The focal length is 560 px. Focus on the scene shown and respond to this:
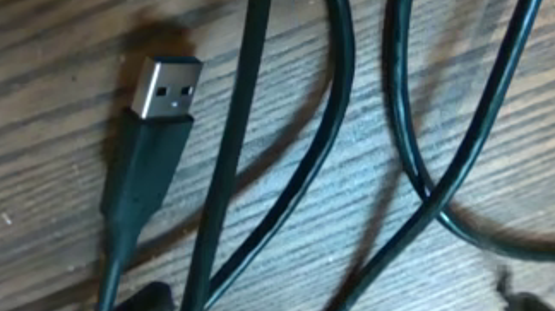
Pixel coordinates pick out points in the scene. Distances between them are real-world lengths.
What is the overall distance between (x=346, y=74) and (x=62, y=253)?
3.22 inches

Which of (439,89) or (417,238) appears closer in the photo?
(439,89)

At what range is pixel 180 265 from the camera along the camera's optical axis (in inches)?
5.92

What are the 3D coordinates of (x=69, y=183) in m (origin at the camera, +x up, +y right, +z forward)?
(-0.006, -0.047, 0.134)

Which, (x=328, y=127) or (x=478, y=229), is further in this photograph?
(x=478, y=229)

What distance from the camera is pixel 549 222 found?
15.8cm

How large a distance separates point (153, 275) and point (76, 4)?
0.236ft

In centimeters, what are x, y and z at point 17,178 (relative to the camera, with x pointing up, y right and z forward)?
(-0.5, -5.7, 13.2)

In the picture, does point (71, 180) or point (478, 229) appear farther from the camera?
point (478, 229)

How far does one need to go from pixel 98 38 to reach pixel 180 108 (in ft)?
0.071

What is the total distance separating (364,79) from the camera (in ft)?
0.419

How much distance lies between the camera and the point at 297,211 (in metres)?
0.145

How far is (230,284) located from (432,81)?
7.4 cm

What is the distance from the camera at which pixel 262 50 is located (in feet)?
0.399

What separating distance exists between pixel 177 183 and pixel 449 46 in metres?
0.072

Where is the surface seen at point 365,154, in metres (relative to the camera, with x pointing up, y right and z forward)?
(0.000, 0.022, 0.138)

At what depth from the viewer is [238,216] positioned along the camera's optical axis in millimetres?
144

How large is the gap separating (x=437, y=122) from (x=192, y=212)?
6.5 cm

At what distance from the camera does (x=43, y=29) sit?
0.115 metres

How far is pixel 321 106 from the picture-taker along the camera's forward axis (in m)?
0.130

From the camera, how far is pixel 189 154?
133 mm
